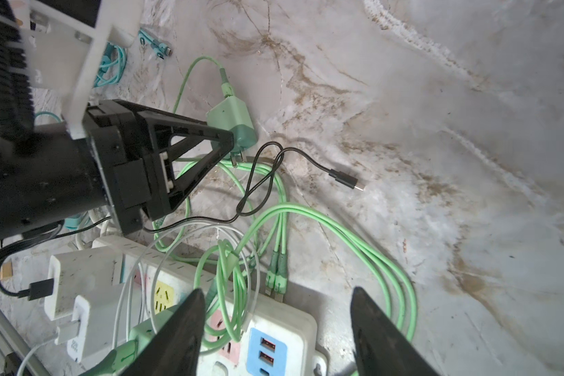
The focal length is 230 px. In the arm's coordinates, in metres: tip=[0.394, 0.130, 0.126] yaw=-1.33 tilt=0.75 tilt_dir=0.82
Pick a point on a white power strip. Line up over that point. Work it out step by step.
White power strip: at (274, 349)
Spot straight below the gripper: (338, 253)
Error right in the picture ≈ -0.045 m
Error up in the picture ≈ -0.067 m
Picture right, in the arm's axes = (cos(yaw), sin(yaw)) = (cos(-1.33), sin(-1.33)) = (0.238, -0.971)
Picture up, in the arm's axes = (-sin(yaw), cos(yaw)) = (0.971, 0.238)
Move = error right * picture right + error up * picture up = -0.045 * (0.238, -0.971) + (-0.067) * (0.971, 0.238) = (-0.076, 0.028) m
New position = tip + move = (0.394, 0.130) + (-0.076, 0.028) = (0.318, 0.158) m
Length of the move = sqrt((-0.076)^2 + 0.028^2) = 0.081 m
Lined up before moving (within 0.02 m)? 0.081 >= 0.02, so no
